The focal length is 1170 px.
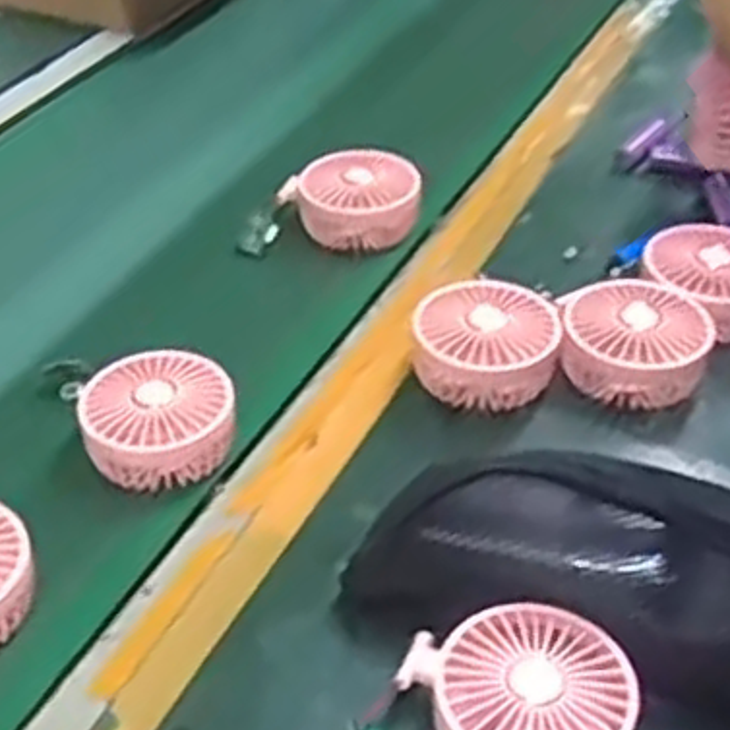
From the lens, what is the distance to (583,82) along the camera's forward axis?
3.441ft

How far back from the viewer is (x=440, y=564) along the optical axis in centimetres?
57.6

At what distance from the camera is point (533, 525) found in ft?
1.888

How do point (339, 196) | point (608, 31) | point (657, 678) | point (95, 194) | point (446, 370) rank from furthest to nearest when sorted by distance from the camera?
point (608, 31)
point (95, 194)
point (339, 196)
point (446, 370)
point (657, 678)

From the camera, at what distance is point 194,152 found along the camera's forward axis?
3.139 ft

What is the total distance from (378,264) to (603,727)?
422 mm

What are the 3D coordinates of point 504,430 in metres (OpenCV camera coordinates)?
(0.084, 0.040, 0.708)

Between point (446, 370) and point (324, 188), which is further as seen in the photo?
point (324, 188)

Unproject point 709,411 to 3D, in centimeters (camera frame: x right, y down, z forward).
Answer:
(21.1, 2.9, 72.5)

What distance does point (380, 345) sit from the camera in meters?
0.752

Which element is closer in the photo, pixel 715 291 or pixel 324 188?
pixel 715 291

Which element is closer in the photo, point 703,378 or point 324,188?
point 703,378

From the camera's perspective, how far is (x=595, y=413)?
0.710 meters

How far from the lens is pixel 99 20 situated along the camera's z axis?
3.853 ft

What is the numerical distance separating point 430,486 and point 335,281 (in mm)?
286

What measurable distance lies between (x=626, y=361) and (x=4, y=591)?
1.205 ft

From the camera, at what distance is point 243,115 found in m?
0.977

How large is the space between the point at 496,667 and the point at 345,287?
376mm

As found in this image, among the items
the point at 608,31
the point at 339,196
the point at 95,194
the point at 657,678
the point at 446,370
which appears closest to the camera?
the point at 657,678

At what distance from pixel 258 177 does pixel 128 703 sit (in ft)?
1.604

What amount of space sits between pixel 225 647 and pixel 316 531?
91 millimetres

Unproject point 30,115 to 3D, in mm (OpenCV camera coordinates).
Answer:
(-293, -218, 1023)

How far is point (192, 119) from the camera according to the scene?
0.989 meters
